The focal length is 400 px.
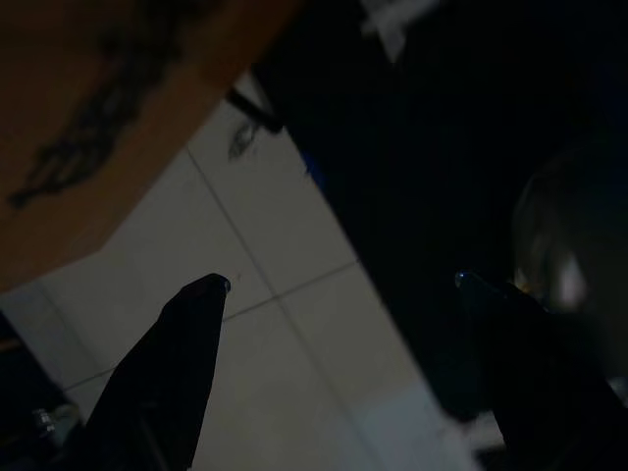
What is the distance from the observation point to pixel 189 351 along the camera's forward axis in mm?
78

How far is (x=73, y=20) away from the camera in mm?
141

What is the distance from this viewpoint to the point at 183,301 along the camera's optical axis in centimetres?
8.7

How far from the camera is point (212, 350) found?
3.67 inches

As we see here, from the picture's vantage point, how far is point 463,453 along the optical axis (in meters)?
0.521

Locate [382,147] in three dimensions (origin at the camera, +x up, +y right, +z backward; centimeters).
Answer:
(8.0, 6.0, -36.9)

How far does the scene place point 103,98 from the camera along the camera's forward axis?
18.3cm

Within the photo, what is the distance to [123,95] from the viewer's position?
0.191 m

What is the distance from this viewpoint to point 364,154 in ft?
1.235

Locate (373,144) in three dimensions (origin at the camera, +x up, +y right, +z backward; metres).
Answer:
(0.083, 0.052, -0.370)

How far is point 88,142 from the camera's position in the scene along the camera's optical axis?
8.02 inches

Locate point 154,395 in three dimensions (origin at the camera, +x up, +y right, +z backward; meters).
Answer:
(-0.027, -0.027, -0.067)

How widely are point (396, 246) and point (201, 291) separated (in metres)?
0.333

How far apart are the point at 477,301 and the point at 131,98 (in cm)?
18.6
